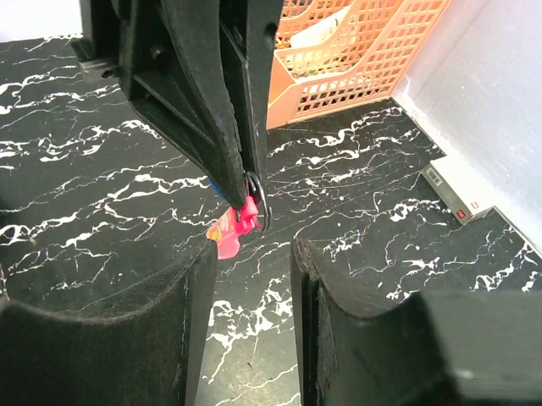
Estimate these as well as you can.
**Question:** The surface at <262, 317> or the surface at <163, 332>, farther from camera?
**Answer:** the surface at <262, 317>

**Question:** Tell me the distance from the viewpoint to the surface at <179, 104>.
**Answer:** 0.153 meters

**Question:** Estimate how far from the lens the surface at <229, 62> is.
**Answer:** 0.136 meters

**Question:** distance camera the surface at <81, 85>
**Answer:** 0.542 meters

